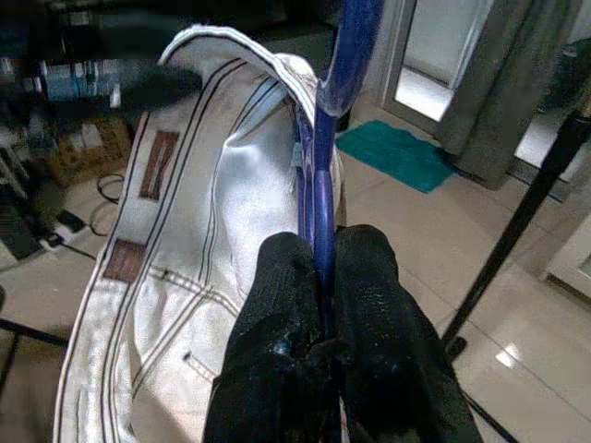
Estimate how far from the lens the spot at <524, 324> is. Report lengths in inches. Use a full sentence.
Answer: The spot at <524, 324> appears at a camera distance of 38.7 in.
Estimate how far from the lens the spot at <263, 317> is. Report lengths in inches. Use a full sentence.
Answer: The spot at <263, 317> appears at a camera distance of 2.6 in.
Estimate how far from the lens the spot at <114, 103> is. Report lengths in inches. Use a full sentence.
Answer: The spot at <114, 103> appears at a camera distance of 7.4 in.
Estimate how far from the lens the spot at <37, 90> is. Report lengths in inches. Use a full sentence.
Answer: The spot at <37, 90> appears at a camera distance of 7.2 in.
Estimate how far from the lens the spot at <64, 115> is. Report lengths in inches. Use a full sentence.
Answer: The spot at <64, 115> appears at a camera distance of 7.4 in.
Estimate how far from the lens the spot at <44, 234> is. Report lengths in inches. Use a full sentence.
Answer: The spot at <44, 234> appears at a camera distance of 47.8 in.
